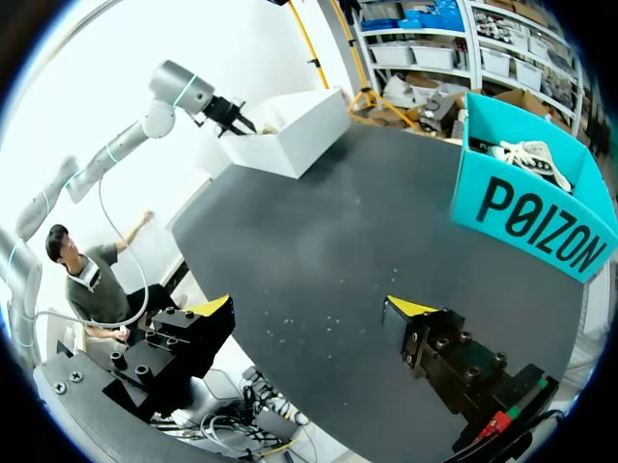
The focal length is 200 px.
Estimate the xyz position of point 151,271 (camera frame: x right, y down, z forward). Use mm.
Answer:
(-1379, 376, 1358)

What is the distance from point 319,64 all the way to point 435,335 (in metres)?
1.67

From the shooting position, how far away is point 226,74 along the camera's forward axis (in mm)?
1190

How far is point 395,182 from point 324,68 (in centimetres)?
219.8

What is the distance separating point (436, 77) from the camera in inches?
58.28

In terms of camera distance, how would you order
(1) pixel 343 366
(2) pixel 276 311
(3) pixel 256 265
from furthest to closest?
1. (3) pixel 256 265
2. (2) pixel 276 311
3. (1) pixel 343 366

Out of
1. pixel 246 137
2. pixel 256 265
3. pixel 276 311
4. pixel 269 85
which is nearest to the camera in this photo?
pixel 276 311

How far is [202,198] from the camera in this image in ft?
2.30

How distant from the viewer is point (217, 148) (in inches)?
56.95

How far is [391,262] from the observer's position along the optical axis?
315 millimetres

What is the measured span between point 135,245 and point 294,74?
6.939ft

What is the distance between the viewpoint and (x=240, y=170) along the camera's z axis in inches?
27.69

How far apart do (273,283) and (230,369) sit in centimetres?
95.2

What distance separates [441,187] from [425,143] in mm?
177

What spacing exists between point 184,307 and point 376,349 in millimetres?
1652

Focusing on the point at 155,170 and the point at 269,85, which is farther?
the point at 269,85

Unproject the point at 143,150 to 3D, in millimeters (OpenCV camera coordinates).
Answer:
(-1175, -549, 1010)

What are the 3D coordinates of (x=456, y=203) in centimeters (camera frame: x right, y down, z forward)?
(24.7, -4.3, 27.6)

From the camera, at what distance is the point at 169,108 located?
0.36 metres

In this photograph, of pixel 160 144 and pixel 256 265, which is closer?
pixel 256 265

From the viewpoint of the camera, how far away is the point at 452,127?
1.27 metres

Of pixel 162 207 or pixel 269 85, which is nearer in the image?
pixel 162 207

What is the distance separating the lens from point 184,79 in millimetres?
327
